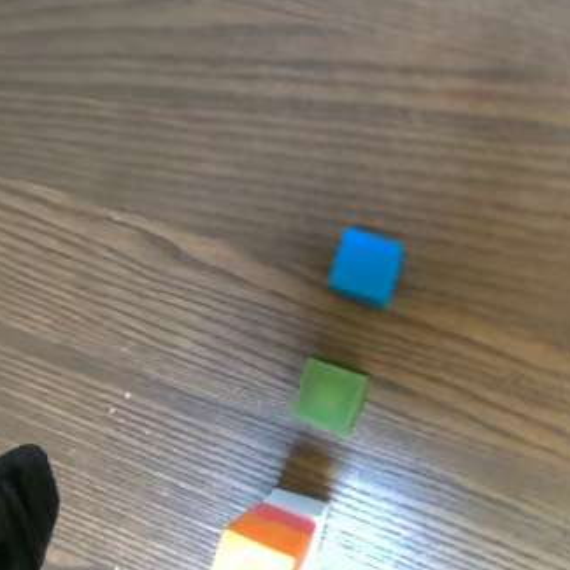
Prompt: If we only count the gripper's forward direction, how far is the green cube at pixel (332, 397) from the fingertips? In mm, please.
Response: 120 millimeters.

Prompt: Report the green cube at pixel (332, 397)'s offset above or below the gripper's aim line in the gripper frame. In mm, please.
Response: Down: 75 millimeters.

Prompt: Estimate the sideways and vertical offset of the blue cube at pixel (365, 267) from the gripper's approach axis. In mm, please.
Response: Right: 14 millimeters, down: 29 millimeters.

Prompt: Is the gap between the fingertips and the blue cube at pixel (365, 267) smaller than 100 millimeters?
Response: Nope.

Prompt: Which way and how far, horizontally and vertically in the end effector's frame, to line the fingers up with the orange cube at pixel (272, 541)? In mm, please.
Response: Left: 19 millimeters, down: 89 millimeters.

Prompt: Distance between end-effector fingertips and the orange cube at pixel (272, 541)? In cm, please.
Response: 10.9 centimeters.

